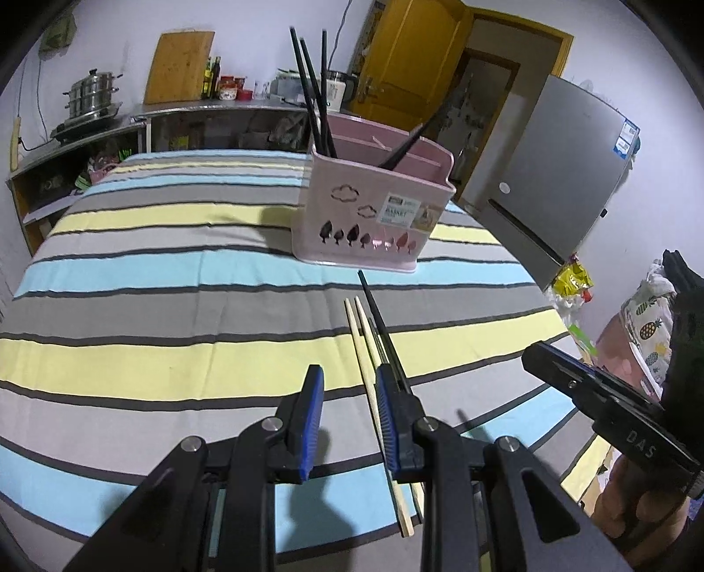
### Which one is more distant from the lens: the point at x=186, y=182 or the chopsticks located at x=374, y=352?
the point at x=186, y=182

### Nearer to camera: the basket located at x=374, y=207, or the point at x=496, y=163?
the basket located at x=374, y=207

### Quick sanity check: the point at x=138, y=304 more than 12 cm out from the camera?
yes

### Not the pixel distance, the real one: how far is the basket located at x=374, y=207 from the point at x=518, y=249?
113.2 cm

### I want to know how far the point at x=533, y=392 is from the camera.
23.0 cm

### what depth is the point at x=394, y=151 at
23.2 cm

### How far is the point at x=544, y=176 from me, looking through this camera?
85.5 cm

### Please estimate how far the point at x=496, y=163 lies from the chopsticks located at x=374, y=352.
310.3 cm

